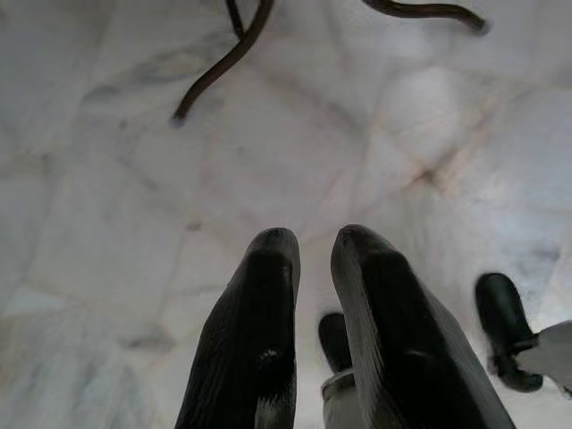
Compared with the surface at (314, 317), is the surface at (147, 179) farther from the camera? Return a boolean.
True

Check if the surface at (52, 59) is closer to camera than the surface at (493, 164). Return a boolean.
False

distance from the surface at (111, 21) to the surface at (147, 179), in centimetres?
Around 40.9 centimetres.

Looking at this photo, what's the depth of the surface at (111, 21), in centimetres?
Around 86.2 centimetres.

